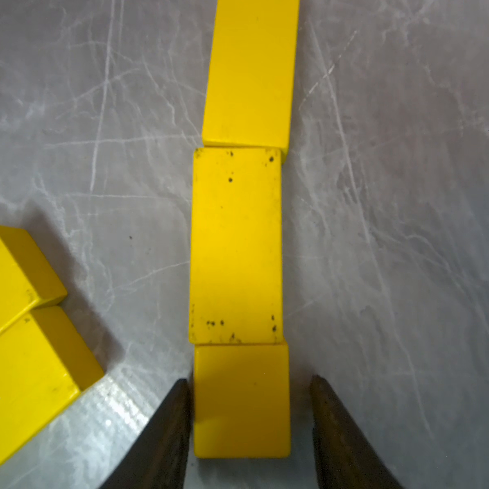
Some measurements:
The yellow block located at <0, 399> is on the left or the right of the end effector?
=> left
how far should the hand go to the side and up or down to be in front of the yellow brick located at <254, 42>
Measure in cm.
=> 0.0 centimeters left; 10.3 centimeters up
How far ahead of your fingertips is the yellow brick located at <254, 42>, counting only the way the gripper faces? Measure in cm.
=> roughly 5.9 centimeters
